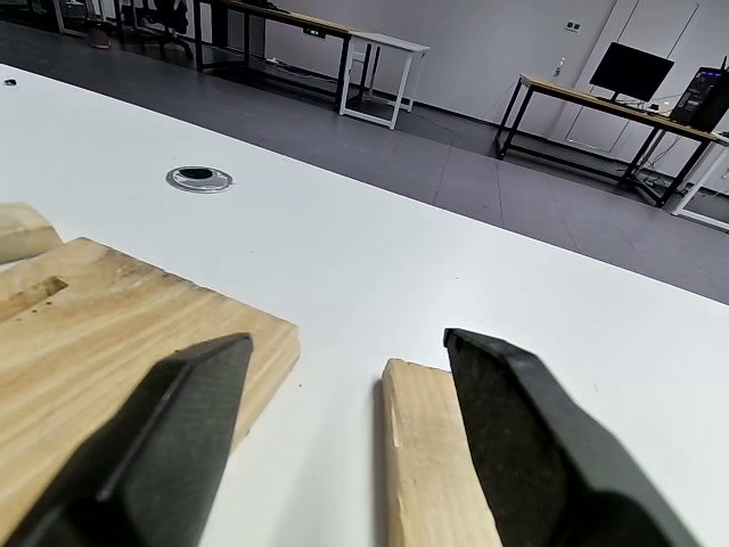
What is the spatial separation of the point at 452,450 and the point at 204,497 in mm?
98

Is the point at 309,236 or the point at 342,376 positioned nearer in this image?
the point at 342,376

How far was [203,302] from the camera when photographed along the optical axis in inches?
6.66

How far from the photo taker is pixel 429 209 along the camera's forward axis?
361 mm

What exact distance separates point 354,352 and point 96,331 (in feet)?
0.401

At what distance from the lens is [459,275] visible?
28.3 centimetres

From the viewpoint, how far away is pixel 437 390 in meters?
0.160

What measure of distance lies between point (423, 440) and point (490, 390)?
75mm

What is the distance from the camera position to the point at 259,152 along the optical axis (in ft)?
1.256

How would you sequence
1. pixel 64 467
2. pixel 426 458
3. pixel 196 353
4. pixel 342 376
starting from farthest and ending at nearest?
pixel 342 376
pixel 426 458
pixel 196 353
pixel 64 467

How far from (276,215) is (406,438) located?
22.3 centimetres

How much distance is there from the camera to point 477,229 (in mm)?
346

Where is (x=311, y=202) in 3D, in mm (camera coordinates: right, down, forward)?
(-46, -91, 324)

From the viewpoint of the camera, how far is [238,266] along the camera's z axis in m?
0.240

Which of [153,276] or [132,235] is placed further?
[132,235]

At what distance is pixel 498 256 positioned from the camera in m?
0.315

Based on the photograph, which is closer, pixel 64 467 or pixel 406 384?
pixel 64 467

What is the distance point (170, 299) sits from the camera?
6.57 inches

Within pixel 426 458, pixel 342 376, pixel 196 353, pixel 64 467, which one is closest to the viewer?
pixel 64 467

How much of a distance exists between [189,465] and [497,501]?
0.203 ft

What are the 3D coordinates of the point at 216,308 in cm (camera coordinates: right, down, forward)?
(-7.0, 0.4, 16.9)

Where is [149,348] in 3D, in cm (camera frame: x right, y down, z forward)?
(-8.8, 2.0, 14.5)

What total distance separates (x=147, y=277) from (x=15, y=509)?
107mm
